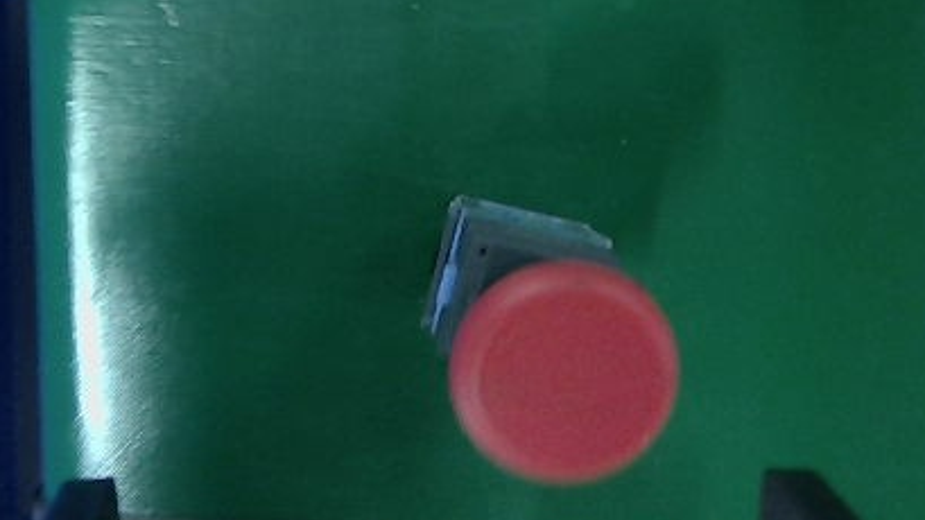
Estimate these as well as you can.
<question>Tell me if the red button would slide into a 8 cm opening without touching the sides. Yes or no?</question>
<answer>Yes.</answer>
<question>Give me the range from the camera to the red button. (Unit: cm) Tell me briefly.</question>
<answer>18.9 cm or so.</answer>
